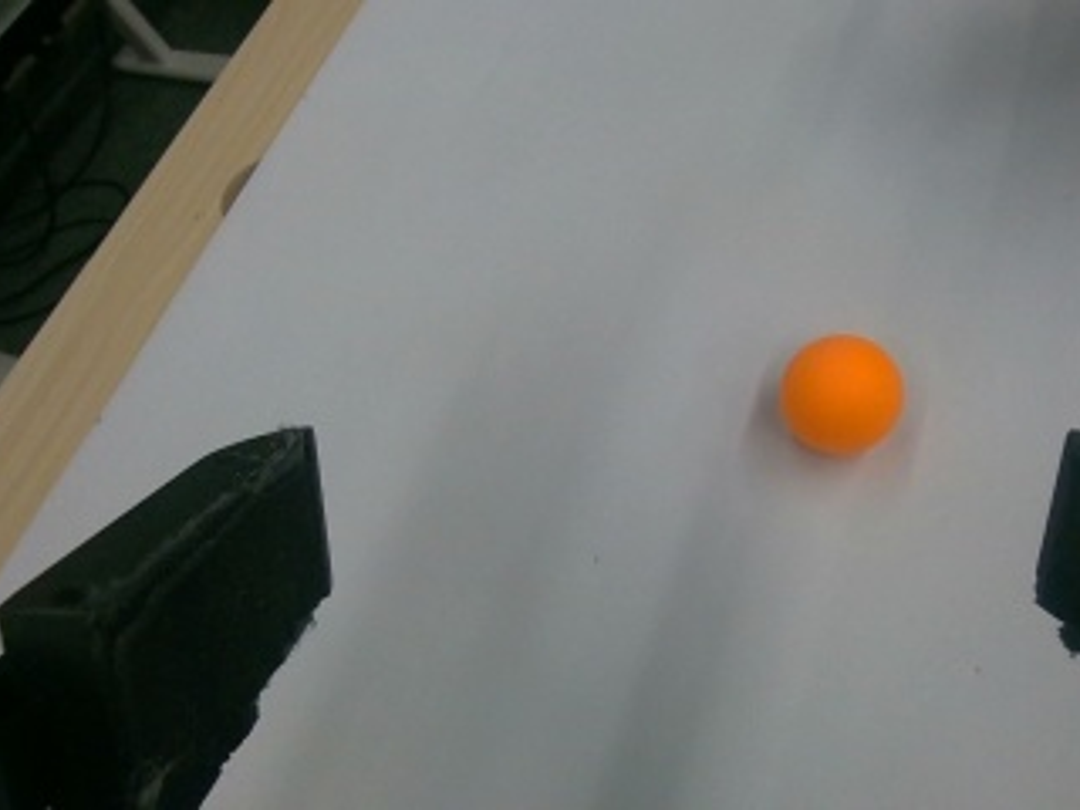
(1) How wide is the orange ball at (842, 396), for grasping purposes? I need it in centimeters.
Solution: 3.9
